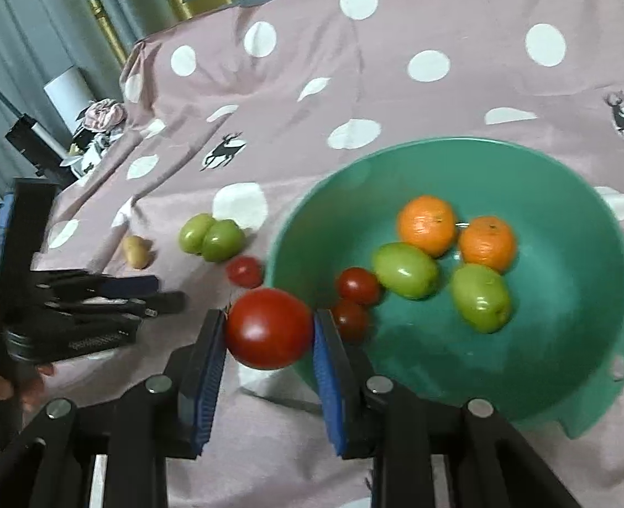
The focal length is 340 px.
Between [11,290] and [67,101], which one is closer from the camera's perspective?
[11,290]

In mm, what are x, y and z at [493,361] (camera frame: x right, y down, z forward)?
(114, 67, 182)

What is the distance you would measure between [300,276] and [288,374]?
0.201 ft

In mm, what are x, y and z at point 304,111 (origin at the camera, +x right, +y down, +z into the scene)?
(-7, -216, 486)

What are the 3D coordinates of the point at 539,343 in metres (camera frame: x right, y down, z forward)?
(0.147, 0.058, 0.176)

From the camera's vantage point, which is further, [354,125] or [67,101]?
[67,101]

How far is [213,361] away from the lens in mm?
94

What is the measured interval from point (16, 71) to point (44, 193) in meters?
1.761

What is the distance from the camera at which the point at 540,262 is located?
205 mm

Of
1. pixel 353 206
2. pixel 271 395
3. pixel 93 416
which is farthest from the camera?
pixel 353 206

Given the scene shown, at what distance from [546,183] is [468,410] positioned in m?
0.187

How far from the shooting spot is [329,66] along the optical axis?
1.739 feet

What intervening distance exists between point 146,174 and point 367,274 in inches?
18.00

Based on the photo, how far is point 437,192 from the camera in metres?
0.249

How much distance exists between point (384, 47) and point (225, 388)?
54.5 centimetres

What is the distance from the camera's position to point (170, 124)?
0.612 metres

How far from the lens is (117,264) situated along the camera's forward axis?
1.190 ft

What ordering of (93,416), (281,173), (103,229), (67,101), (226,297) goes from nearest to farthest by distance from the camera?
1. (93,416)
2. (226,297)
3. (281,173)
4. (103,229)
5. (67,101)

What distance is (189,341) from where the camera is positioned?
266 mm

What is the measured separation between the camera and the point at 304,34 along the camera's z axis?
52.5cm

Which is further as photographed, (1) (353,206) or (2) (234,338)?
(1) (353,206)

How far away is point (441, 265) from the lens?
0.789ft

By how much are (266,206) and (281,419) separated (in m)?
0.225
